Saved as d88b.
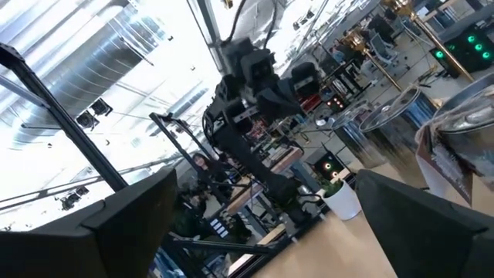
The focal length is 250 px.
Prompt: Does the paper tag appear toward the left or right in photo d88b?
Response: right

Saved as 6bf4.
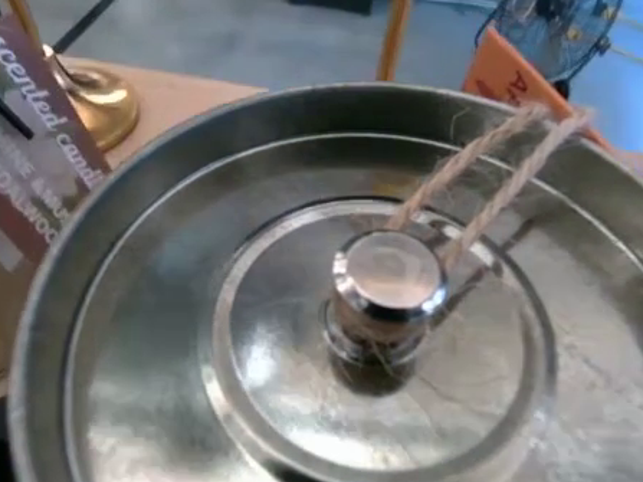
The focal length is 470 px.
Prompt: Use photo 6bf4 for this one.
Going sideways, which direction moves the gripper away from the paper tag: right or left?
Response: right

